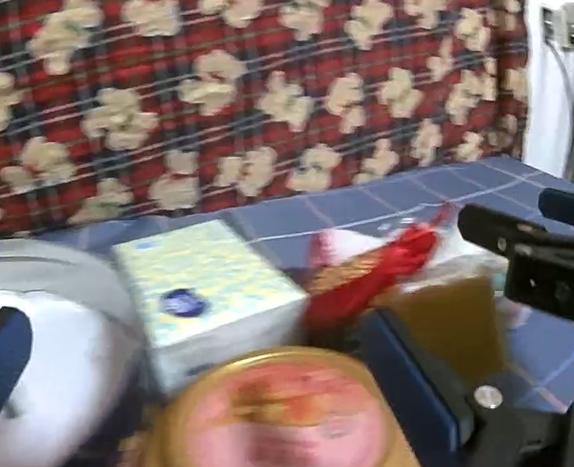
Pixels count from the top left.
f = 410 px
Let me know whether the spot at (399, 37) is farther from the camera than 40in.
no
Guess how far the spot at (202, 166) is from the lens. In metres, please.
0.465m
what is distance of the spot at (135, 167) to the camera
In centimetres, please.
42.3cm
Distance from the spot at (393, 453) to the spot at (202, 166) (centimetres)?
39.3cm
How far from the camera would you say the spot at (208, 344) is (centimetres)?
21.3cm
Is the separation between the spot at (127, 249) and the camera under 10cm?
no
